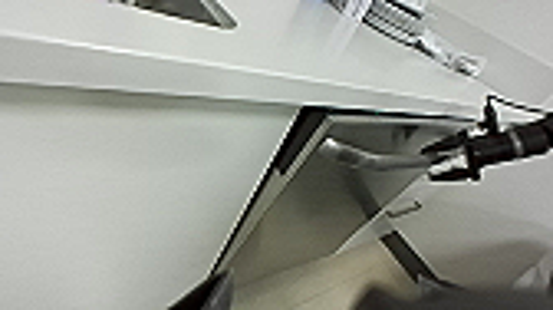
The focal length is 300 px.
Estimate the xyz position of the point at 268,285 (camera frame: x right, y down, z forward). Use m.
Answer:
(-0.032, 0.507, 1.164)

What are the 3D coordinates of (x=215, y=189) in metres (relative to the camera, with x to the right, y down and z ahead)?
(-0.103, 0.058, 0.507)

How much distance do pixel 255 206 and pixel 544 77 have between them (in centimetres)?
118.8

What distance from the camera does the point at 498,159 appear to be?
596 mm

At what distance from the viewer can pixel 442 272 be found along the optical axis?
1371 millimetres

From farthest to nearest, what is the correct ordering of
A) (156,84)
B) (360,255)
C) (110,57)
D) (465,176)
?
1. (360,255)
2. (465,176)
3. (156,84)
4. (110,57)

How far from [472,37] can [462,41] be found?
37mm

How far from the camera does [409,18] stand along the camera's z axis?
1011 millimetres

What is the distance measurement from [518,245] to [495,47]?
0.780 m

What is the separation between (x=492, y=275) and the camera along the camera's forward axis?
122.6cm

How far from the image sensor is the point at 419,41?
3.597 ft

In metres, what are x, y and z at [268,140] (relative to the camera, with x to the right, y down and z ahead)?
(-0.013, -0.024, 0.472)

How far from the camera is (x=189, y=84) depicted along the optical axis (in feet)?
0.982

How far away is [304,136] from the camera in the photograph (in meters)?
0.492

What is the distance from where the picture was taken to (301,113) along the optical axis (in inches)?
18.63

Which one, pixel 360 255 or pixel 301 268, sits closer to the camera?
pixel 301 268

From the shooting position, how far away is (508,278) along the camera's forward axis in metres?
1.187

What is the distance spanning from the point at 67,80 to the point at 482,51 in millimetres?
1449

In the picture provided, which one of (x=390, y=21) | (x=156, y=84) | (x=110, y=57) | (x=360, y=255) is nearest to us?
(x=110, y=57)

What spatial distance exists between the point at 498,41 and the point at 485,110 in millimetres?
789

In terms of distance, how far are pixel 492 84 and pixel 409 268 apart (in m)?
0.923

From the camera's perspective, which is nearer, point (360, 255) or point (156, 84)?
point (156, 84)
